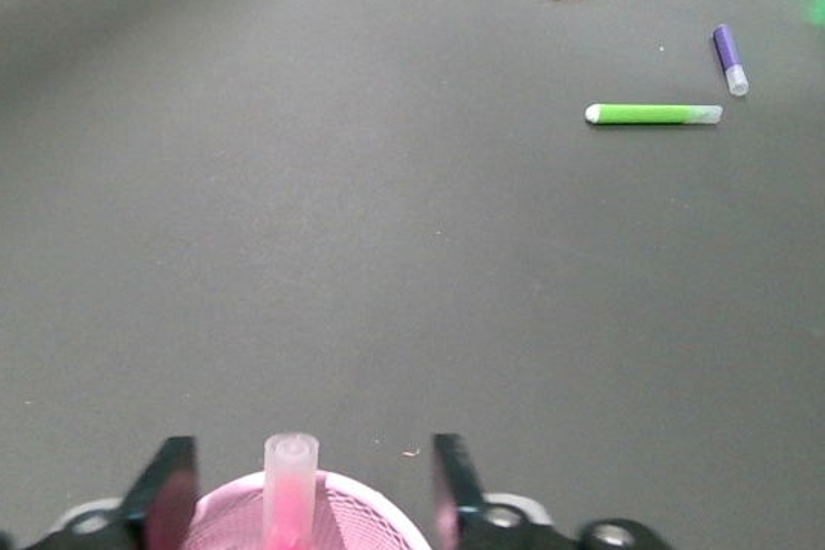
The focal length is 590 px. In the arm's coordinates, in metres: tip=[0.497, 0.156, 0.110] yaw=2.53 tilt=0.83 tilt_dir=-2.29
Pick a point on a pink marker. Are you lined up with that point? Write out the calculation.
Pink marker: pixel (284, 541)
Spot straight below the gripper: (312, 510)
Gap right in the picture ≈ -0.008 m
Gap up in the picture ≈ -0.008 m
Picture right, in the arm's axes = (cos(yaw), sin(yaw)) = (cos(2.53), sin(2.53)) = (-0.819, 0.574)
Picture up, in the arm's axes = (-sin(yaw), cos(yaw)) = (-0.574, -0.819)
Move = gap right × picture right + gap up × picture up = -0.008 × (-0.819, 0.574) + (-0.008) × (-0.574, -0.819) = (0.011, 0.002) m
Goal = tip + move = (0.497, 0.156) + (0.011, 0.002) = (0.508, 0.158) m
Length of the move = √(0.011² + 0.002²) = 0.011 m
Lined up (within 0.02 m)? 0.011 < 0.02, so yes
